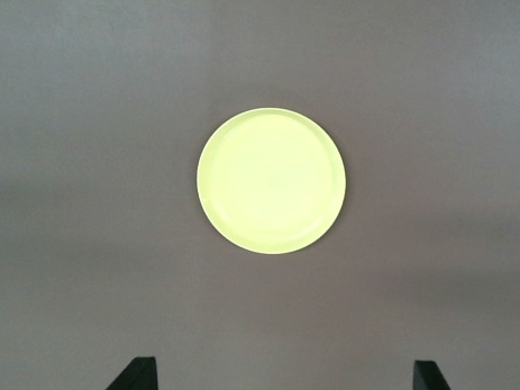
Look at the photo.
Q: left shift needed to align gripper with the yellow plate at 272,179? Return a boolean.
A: True
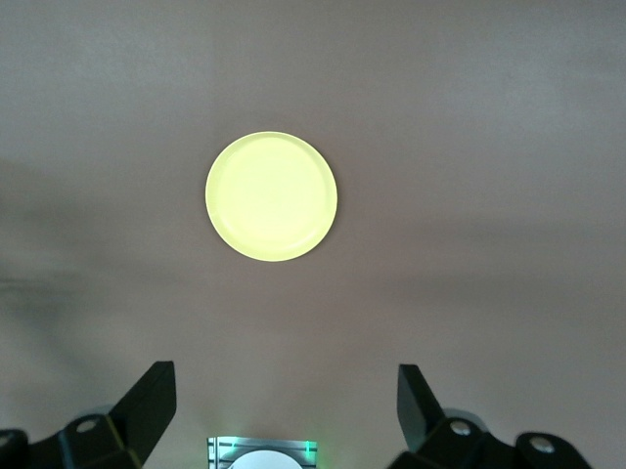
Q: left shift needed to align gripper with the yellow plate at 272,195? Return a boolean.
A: True
